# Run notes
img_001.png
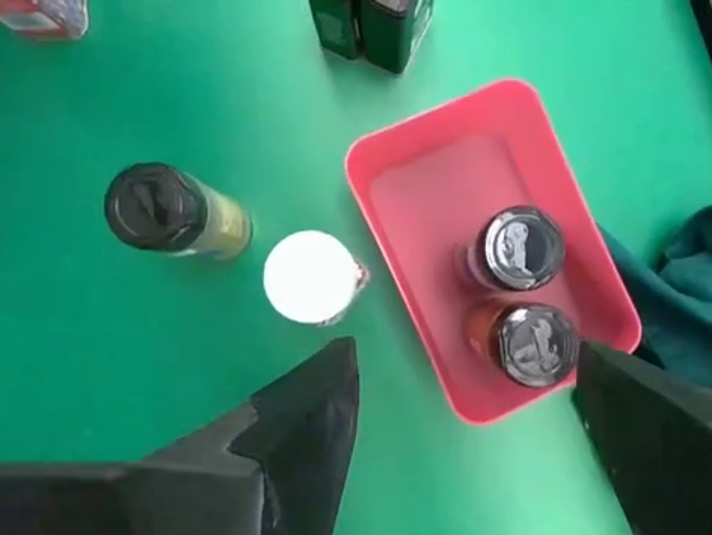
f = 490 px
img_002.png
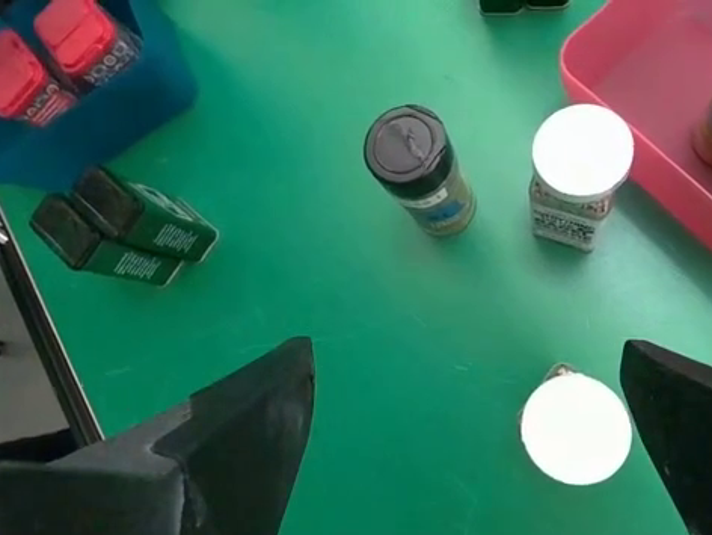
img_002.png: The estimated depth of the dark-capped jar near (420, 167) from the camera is 24.6cm.
